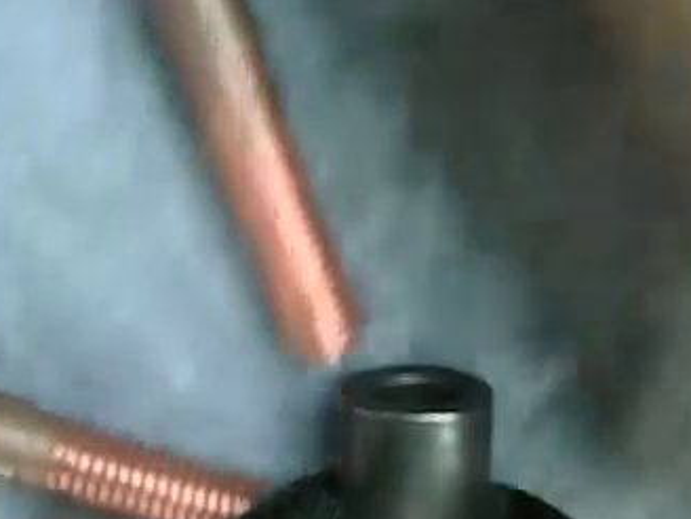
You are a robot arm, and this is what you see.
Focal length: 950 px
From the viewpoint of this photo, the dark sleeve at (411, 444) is 96 millimeters away.
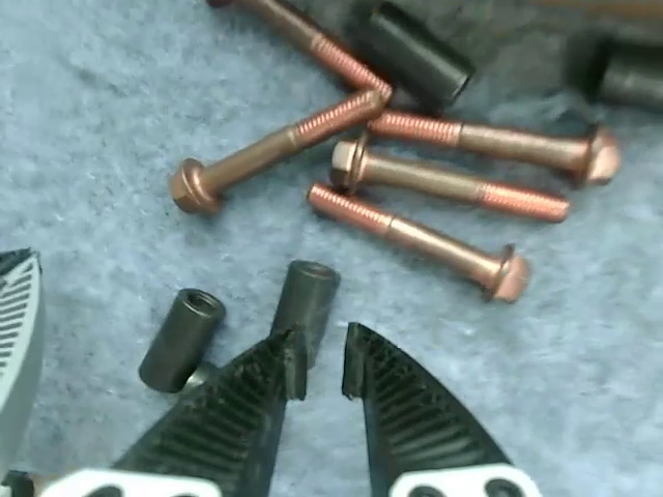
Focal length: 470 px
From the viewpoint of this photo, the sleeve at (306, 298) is 153 millimeters away.
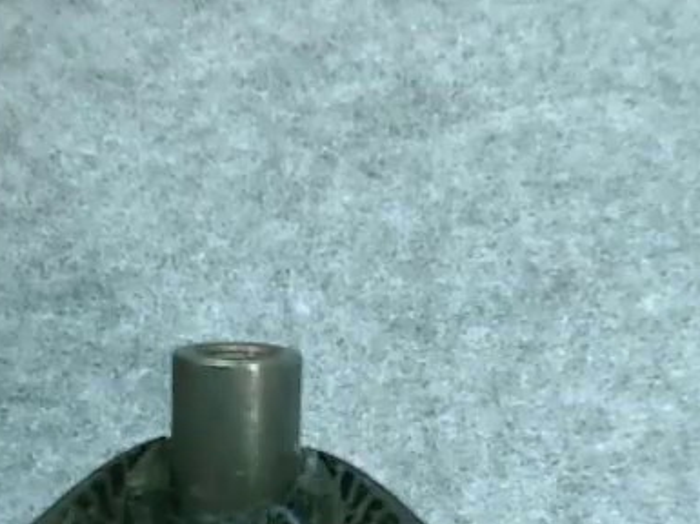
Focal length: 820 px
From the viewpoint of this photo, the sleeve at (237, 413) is 106 millimeters away.
